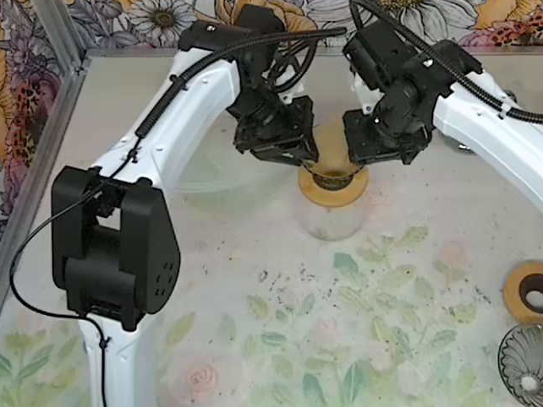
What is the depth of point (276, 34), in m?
0.80
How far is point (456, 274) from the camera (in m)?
0.95
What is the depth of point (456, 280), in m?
0.94
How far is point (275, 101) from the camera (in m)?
0.79
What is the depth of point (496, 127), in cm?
61.1
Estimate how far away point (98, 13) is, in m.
1.22
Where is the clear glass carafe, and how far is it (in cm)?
(330, 224), 100.5 cm
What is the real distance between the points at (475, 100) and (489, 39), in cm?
68.9
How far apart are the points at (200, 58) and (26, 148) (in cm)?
63.7
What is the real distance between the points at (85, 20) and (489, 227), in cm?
84.5
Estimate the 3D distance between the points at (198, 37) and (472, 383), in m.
0.57
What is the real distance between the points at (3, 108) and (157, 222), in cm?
66.4
